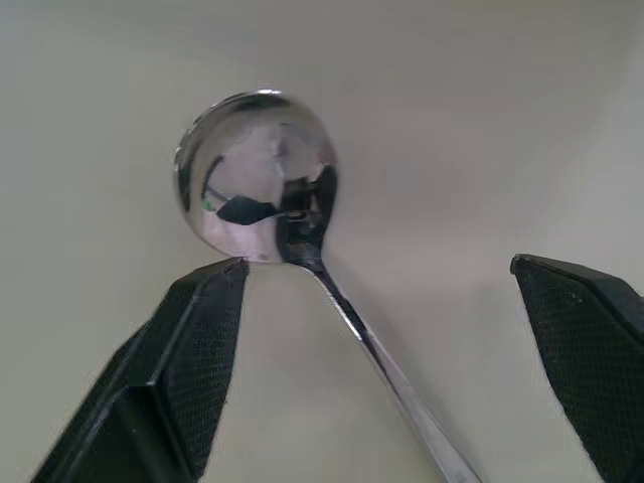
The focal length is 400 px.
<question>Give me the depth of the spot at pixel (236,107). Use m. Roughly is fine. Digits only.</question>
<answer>0.10</answer>
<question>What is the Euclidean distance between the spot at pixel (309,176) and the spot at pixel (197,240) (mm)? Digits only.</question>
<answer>35</answer>
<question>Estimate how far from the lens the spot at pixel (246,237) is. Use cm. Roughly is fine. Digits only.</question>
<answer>10</answer>
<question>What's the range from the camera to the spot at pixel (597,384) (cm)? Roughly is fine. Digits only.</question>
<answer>7</answer>
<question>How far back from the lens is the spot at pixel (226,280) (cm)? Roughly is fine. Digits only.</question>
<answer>9</answer>
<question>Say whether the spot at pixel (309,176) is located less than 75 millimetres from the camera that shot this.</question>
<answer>No.</answer>
